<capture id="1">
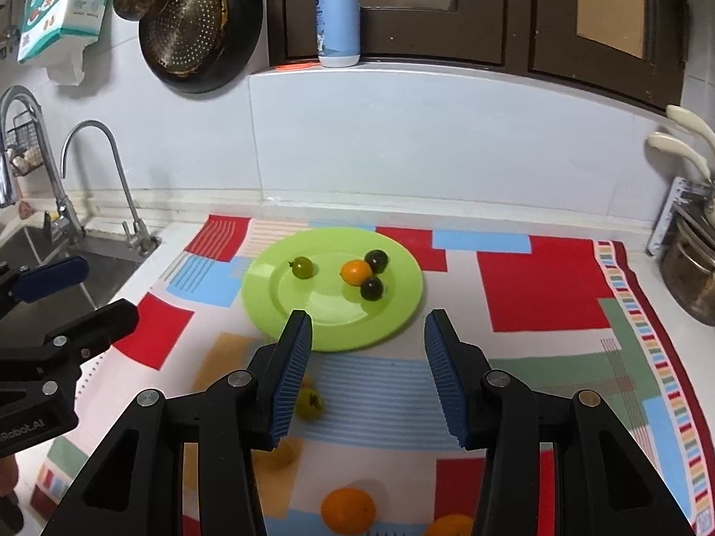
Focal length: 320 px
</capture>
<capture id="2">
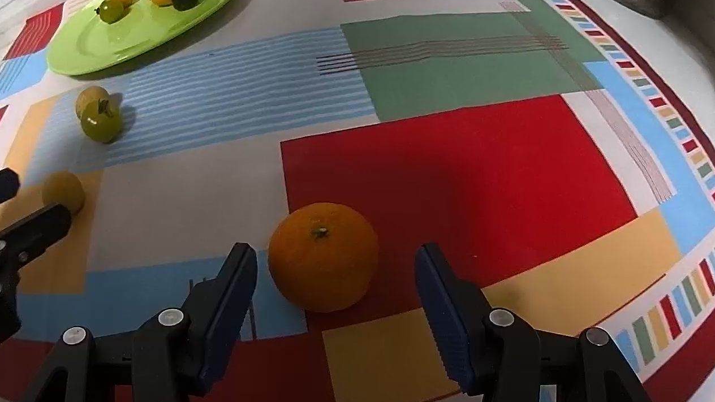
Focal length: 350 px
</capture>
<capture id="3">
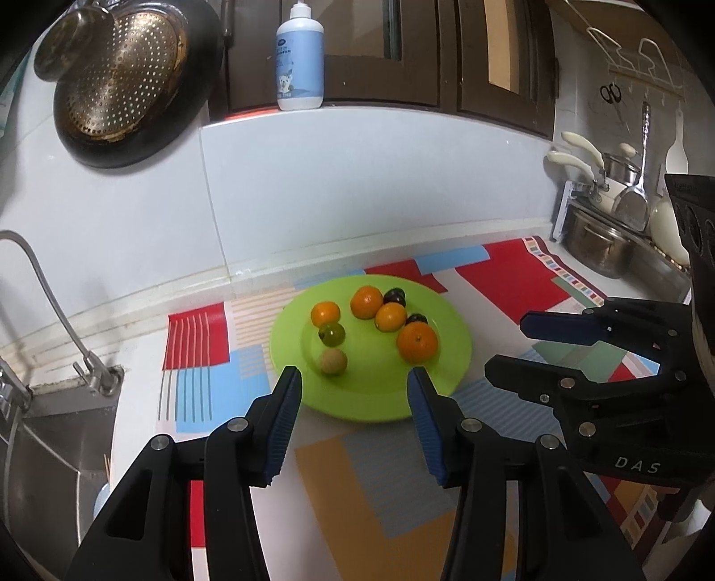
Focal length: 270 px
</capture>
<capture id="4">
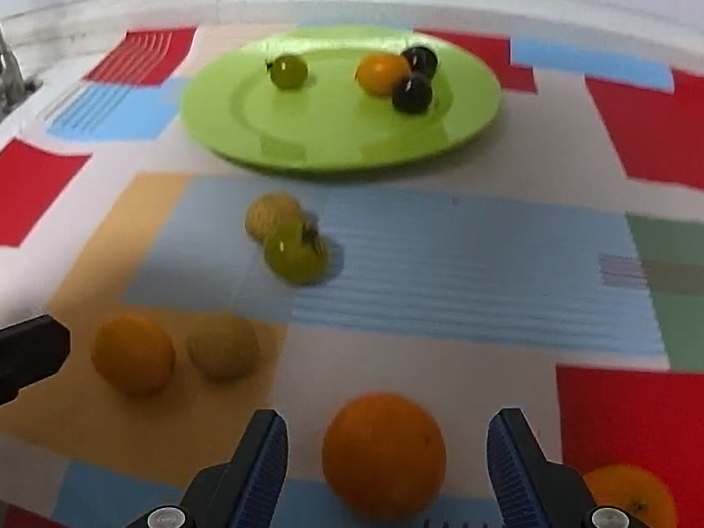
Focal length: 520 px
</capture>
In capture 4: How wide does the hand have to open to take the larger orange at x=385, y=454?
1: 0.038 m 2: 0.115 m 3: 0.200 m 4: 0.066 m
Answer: 1
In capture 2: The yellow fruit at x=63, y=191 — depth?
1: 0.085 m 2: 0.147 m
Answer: 2
